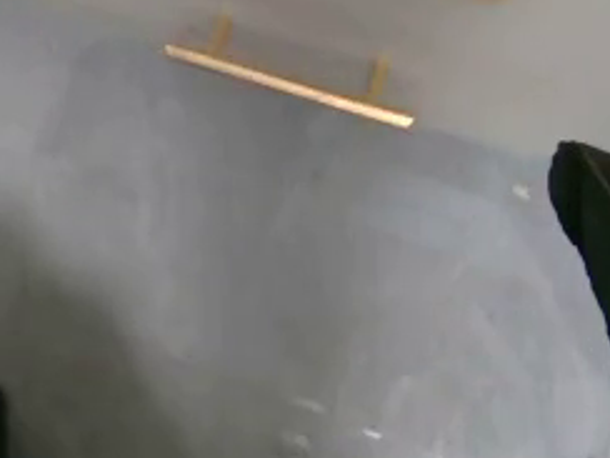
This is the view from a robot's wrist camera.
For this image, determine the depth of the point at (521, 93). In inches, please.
The depth is 16.3 inches.
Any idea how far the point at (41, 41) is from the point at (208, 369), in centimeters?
29.6 centimeters
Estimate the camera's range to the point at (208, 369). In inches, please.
Looks like 24.7 inches.
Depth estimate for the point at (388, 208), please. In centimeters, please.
Its depth is about 64.9 centimeters.
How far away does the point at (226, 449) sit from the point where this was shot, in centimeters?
Approximately 64.2 centimeters.
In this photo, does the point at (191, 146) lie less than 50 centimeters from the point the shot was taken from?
no
